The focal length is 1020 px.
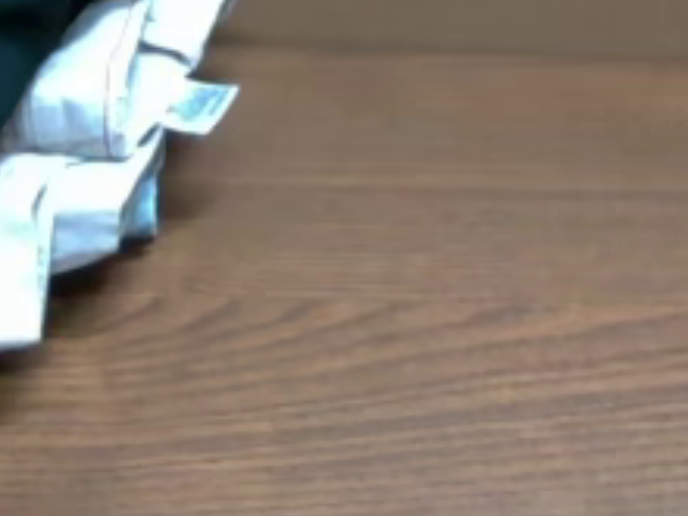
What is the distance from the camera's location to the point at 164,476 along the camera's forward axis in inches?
13.03

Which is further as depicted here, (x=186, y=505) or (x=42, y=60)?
(x=42, y=60)

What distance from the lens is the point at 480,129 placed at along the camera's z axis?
54.2 centimetres

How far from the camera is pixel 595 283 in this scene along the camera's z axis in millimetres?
433

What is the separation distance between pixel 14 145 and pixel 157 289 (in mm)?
82

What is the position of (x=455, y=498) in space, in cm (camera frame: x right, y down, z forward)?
(3.5, 7.6, 33.1)

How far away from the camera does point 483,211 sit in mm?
476

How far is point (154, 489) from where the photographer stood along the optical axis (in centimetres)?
32.7

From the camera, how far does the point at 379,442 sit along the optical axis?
1.148 ft

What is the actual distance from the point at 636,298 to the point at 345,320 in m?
0.122

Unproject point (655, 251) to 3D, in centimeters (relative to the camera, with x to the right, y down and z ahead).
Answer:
(13.7, -0.3, 45.4)

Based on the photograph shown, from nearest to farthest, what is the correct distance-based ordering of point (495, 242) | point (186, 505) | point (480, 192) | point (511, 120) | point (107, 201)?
point (186, 505), point (107, 201), point (495, 242), point (480, 192), point (511, 120)

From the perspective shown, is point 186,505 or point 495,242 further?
point 495,242

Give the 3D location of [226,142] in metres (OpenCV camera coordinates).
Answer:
(-0.060, -0.060, 0.517)

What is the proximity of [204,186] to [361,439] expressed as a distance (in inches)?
6.93

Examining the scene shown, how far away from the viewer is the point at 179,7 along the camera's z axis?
46.2cm

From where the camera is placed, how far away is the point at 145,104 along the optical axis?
41.8cm

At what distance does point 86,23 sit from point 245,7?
8.24 inches

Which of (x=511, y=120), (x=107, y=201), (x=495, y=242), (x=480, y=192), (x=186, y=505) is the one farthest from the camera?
(x=511, y=120)

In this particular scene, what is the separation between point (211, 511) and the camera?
0.321 m

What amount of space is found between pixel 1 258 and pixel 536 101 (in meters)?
0.342

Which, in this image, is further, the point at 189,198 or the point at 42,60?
the point at 189,198

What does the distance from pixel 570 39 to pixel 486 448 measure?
0.350 metres
